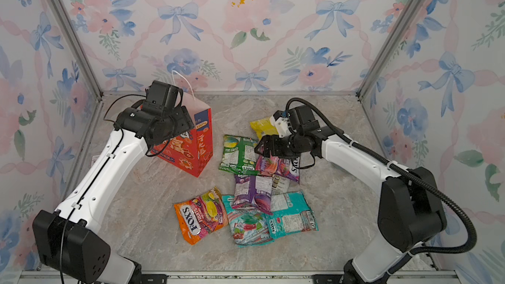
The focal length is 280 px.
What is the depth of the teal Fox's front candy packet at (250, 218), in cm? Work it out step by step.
Endpoints: (229, 221), (270, 215)
Actual size ≈ 13.2 cm
Size in the image = sqrt((270 - 229)^2 + (221 - 215)^2) = 41 px
Distance = focal length * actual size / size in the image = 280 * 13.2 / 41 = 90.1 cm
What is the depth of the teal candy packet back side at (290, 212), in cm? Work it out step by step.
Endpoints: (286, 192), (294, 231)
Actual size ≈ 12.0 cm
Size in the image = sqrt((294 - 286)^2 + (231 - 192)^2) = 40 px
Distance = focal length * actual size / size in the image = 280 * 12.0 / 40 = 84.0 cm
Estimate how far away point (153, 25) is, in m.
1.02
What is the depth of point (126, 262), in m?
0.63
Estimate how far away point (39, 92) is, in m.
0.86
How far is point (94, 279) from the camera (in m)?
0.46
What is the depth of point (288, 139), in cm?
79.3
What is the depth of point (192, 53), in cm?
111.2
